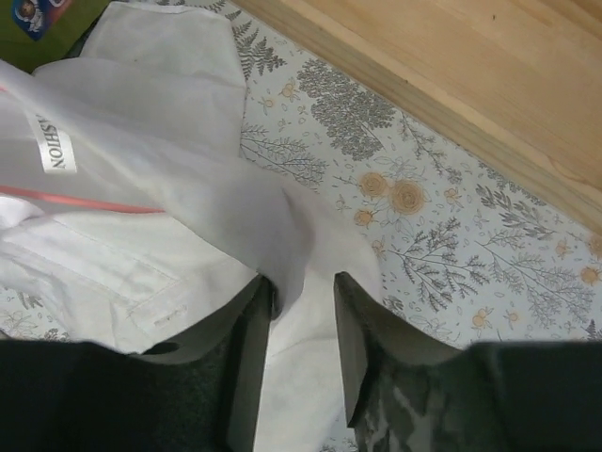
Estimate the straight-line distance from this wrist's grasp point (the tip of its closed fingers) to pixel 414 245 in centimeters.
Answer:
28.5

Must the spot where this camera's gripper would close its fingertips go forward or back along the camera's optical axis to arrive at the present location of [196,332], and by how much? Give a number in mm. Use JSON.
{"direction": "back", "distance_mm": 64}

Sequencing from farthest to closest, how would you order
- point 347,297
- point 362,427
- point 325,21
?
1. point 325,21
2. point 347,297
3. point 362,427

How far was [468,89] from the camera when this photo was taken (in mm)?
427

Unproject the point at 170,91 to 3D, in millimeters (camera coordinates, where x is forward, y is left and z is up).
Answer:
(365, 133, 138)

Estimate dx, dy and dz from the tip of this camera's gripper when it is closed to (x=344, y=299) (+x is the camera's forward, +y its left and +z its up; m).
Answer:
(-0.020, -0.015, -0.006)

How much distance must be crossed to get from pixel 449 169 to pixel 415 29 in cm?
17.1

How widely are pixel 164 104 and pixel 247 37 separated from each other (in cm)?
13.1

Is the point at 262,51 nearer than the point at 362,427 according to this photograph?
No

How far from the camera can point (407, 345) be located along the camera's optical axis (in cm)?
7.3

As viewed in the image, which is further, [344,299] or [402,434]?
[344,299]

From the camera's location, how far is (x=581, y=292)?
41.9 centimetres

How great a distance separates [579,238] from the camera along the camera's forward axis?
16.75 inches

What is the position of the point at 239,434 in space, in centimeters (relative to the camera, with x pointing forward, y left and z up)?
(9.6, 1.7, -5.4)

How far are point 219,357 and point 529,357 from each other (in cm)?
5.9

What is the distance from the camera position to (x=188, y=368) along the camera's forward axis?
0.057m

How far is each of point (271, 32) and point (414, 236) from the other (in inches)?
11.16

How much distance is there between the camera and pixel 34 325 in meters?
0.363

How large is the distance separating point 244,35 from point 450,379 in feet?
1.476

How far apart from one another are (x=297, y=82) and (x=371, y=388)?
38.8cm

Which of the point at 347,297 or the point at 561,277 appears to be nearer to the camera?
the point at 347,297

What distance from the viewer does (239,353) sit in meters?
0.095

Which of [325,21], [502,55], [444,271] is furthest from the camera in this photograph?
[502,55]

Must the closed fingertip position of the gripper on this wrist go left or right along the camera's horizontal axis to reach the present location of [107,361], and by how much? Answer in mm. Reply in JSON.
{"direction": "left", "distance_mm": 21}

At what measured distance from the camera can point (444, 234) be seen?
1.349 feet

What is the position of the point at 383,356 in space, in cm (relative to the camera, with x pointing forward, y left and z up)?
(7.1, -1.5, -2.4)

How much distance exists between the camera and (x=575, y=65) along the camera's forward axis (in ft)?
1.454
